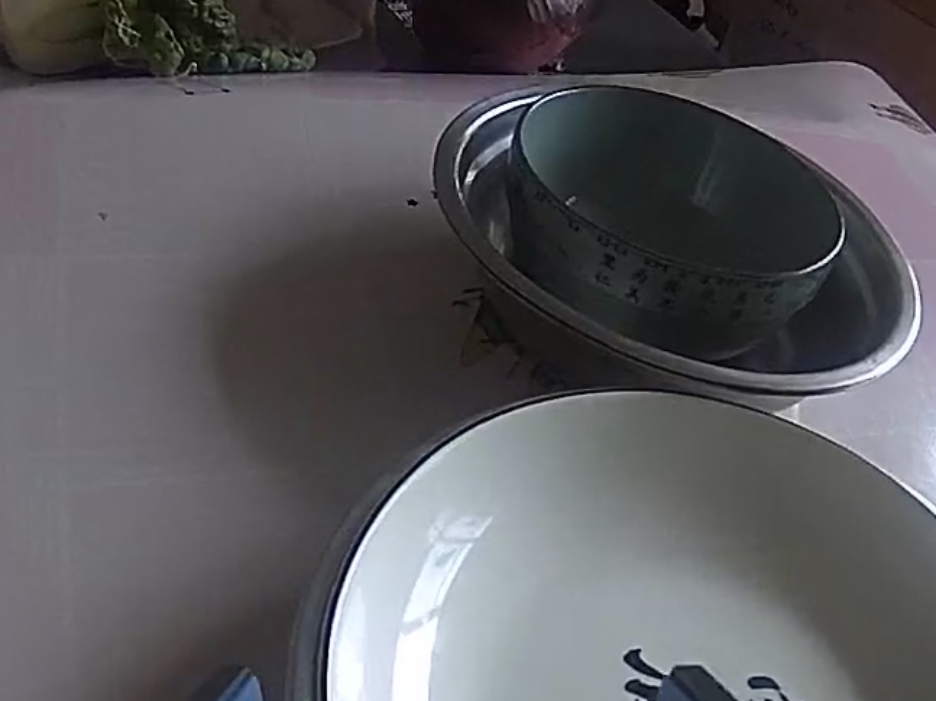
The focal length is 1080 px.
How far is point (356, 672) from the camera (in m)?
0.223
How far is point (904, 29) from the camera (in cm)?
97.6
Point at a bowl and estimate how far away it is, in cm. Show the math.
Position in the image: (661, 210)
Endpoints: (513, 143), (815, 293)
Span in the image = √((815 − 513)² + (293 − 143)²) = 337 px
Real span ≈ 10.8 cm
Depth = focal length × real span / span in the image = 1080 × 10.8 / 337 = 34.6 cm
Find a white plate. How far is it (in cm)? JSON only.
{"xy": [589, 544], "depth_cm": 27.5}
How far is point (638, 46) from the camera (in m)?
0.671
